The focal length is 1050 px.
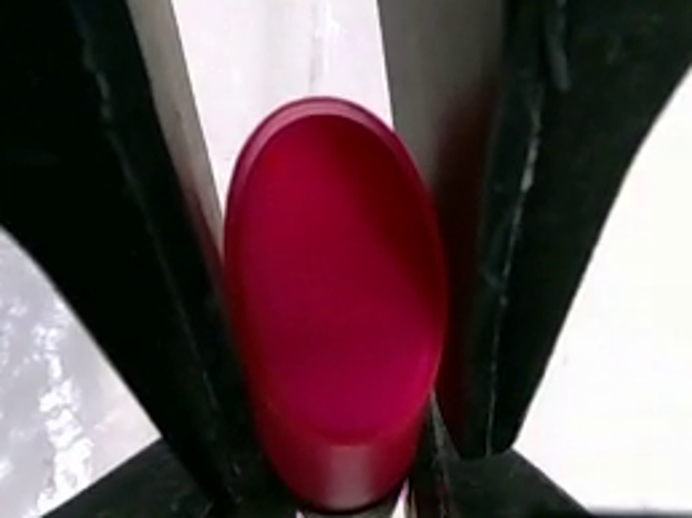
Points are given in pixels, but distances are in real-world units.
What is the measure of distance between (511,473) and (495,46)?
4.8cm

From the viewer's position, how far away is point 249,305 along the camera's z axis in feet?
0.260

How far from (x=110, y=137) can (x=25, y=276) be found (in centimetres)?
27.4

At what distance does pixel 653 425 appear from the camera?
0.511m

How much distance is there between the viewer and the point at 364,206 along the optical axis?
0.082 metres

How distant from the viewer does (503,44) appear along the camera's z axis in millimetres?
61

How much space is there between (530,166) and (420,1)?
0.021 meters

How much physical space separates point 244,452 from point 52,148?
0.039 metres

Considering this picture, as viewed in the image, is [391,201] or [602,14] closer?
[602,14]

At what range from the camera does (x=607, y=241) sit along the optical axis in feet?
1.626

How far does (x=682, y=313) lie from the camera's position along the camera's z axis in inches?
20.88

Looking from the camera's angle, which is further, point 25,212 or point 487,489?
point 487,489

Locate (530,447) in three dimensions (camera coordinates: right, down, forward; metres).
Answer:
(0.081, 0.082, 0.458)

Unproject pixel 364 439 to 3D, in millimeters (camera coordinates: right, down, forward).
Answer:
(1, 13, 78)

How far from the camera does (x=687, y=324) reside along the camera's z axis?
0.531 metres

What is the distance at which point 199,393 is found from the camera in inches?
3.16

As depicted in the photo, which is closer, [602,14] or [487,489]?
[602,14]

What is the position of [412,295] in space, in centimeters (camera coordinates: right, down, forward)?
(0.5, 0.3, 8.0)

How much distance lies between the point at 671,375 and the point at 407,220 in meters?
0.472

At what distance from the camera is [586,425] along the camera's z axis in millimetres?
481

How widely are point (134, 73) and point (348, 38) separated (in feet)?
1.168
